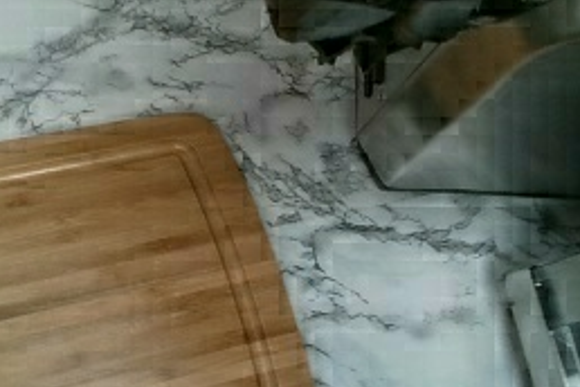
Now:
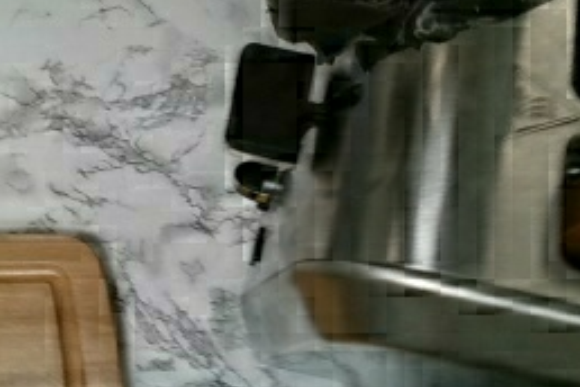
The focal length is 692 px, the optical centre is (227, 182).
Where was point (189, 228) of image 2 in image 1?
[286, 95]
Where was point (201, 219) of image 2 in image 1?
[294, 85]
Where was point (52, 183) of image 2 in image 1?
[149, 76]
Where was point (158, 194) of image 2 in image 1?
[249, 70]
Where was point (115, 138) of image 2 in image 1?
[197, 27]
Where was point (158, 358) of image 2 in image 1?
[285, 213]
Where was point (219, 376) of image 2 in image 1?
[344, 219]
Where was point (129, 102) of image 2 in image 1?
out of view
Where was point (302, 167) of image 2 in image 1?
out of view
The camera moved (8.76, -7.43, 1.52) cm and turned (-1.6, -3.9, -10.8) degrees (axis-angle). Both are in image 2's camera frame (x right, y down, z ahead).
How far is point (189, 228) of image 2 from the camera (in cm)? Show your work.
Match in image 1: (286, 95)
Lens distortion: small
Corrected for the turn = (286, 95) rotated by (1.6, 3.9, 10.8) degrees = (351, 92)
Parallax in x = 351 − 189 = 162 px
Pixels from centre = 351 − 227 = 124 px
Depth = (focal length × move right − pixels from centre × move ahead) ÷ parallax = (692 × 8.76 − 124 × 1.52) ÷ 162 = (6061.92 − 188.48) ÷ 162 = 5873.44 ÷ 162 = 36.3 cm
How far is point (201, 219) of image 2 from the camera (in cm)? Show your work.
Match in image 1: (294, 85)
Lens distortion: small
Corrected for the turn = (294, 85) rotated by (1.6, 3.9, 10.8) degrees = (361, 83)
Parallax in x = 361 − 201 = 160 px
Pixels from centre = 361 − 227 = 134 px
Depth = (focal length × move right − pixels from centre × move ahead) ÷ parallax = (692 × 8.76 − 134 × 1.52) ÷ 160 = (6061.92 − 203.68) ÷ 160 = 5858.24 ÷ 160 = 36.6 cm
